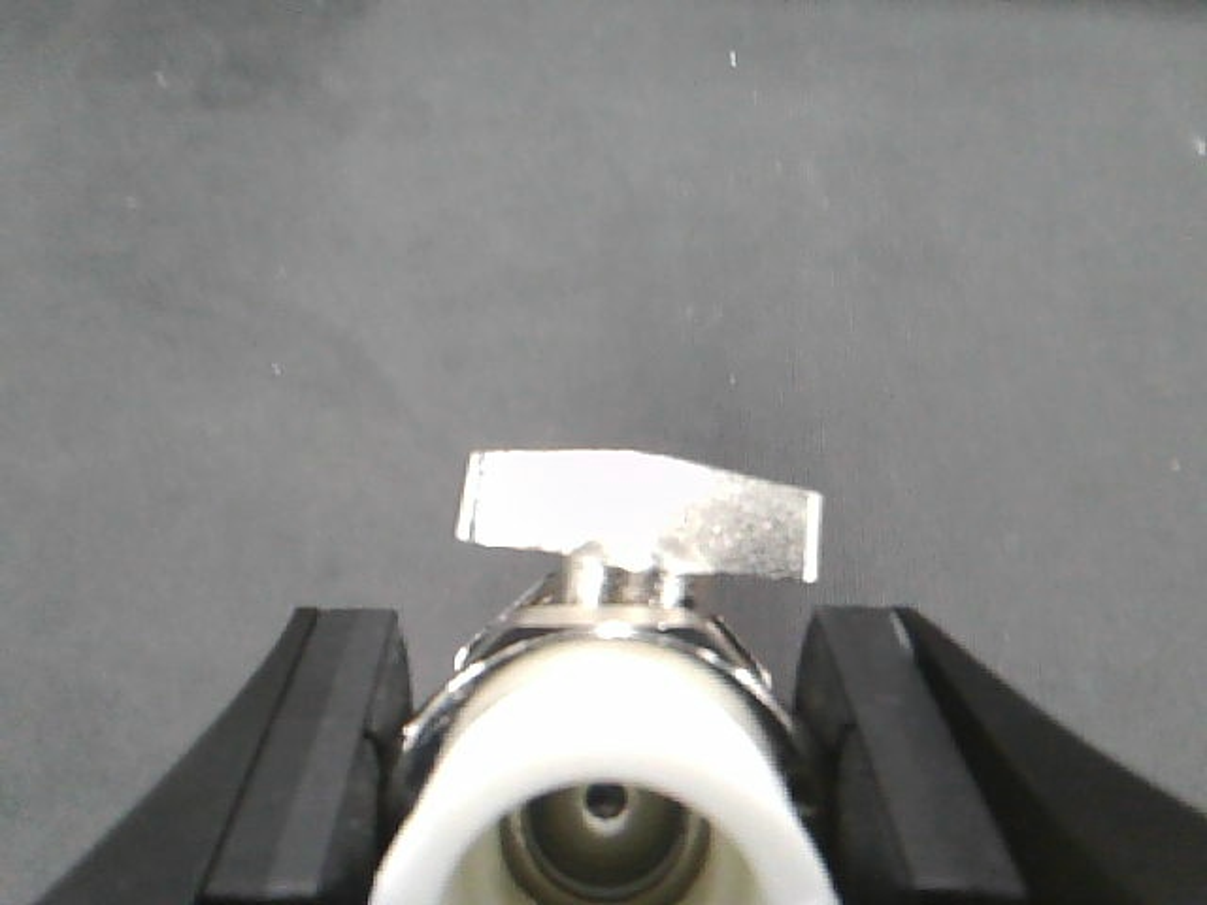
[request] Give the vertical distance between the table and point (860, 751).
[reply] Approximately 0.352 meters
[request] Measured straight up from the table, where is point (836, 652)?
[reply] Approximately 0.345 meters
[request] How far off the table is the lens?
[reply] Approximately 0.447 meters
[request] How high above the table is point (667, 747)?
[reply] Approximately 0.357 meters
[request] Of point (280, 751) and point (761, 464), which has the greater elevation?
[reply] Point (280, 751)
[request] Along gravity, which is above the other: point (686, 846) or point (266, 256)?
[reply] Point (686, 846)
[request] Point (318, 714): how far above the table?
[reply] Approximately 0.350 meters
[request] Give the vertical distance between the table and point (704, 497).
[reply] Approximately 0.321 meters
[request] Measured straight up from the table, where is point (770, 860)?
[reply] Approximately 0.353 meters
